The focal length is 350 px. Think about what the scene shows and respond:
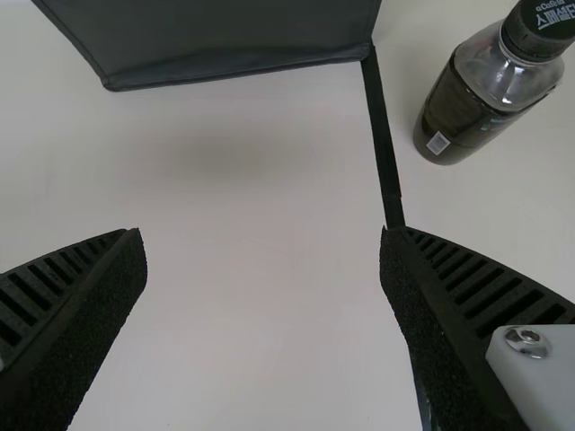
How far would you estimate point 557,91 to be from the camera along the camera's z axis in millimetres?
376

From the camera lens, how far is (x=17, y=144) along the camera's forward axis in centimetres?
37.9

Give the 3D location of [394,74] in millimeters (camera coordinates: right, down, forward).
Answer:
(117, -155, 386)

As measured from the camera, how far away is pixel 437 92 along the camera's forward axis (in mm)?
290

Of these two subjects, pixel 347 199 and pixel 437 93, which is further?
pixel 347 199

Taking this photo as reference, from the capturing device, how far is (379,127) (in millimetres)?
371

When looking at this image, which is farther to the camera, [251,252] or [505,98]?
[251,252]

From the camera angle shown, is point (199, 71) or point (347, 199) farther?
point (199, 71)

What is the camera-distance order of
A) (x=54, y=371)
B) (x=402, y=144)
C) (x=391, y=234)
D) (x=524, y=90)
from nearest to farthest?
(x=54, y=371) → (x=391, y=234) → (x=524, y=90) → (x=402, y=144)

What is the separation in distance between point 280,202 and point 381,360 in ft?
0.571

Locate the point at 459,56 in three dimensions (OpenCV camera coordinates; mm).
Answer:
(125, -116, 254)

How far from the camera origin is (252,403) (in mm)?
310

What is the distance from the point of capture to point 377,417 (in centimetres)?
30.4

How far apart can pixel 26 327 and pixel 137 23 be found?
1.025ft

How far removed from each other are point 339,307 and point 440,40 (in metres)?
0.316

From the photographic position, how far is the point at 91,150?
1.227 feet

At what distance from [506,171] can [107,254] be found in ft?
1.243

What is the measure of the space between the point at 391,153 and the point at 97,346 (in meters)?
0.332

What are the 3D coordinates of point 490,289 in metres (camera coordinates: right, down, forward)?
(0.046, 0.017, 0.080)

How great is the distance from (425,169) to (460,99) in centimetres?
10.1

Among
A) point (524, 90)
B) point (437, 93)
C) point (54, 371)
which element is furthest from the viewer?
point (437, 93)

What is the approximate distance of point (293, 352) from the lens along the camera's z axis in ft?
1.047

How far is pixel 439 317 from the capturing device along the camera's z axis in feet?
0.244
